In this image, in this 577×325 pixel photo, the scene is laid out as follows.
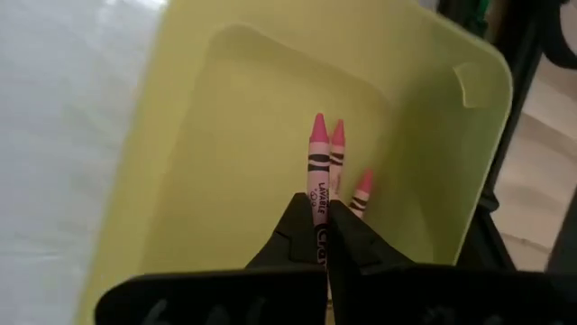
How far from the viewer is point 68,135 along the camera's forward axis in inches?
4.86

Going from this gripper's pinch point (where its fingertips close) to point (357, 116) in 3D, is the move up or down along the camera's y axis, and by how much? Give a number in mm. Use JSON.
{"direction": "up", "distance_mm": 44}

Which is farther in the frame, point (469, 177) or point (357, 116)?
point (357, 116)

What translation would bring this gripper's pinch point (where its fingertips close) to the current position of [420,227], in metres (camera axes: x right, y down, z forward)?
(0.049, 0.011, 0.027)

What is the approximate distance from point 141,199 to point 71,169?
0.031 meters

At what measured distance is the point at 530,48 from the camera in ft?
0.573

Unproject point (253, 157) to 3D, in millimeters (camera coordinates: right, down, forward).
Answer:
(-19, -3, 146)

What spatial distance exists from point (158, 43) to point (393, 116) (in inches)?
4.87

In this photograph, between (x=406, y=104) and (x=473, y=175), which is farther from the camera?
(x=406, y=104)

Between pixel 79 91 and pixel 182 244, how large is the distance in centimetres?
8.1

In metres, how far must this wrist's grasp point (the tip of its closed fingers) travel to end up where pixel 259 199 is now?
0.049

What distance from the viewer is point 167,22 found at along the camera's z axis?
12.7 cm

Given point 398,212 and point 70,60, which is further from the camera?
point 398,212

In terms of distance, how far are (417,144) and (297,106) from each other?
6.6cm

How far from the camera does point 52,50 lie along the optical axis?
0.388 ft

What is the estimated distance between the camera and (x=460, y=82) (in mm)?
129

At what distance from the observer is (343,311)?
0.075 metres

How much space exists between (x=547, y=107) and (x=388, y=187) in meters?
0.145

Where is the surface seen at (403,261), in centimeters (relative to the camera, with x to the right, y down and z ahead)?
(2.4, 2.1, 6.4)

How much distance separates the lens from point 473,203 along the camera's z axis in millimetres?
113

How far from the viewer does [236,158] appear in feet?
0.472

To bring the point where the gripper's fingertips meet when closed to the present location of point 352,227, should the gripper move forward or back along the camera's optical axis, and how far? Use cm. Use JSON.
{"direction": "back", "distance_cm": 2.9}

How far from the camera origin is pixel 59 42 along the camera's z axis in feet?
0.389

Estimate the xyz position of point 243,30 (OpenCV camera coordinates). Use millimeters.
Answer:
(-23, -63, 136)

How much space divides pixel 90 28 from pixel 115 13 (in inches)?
0.47
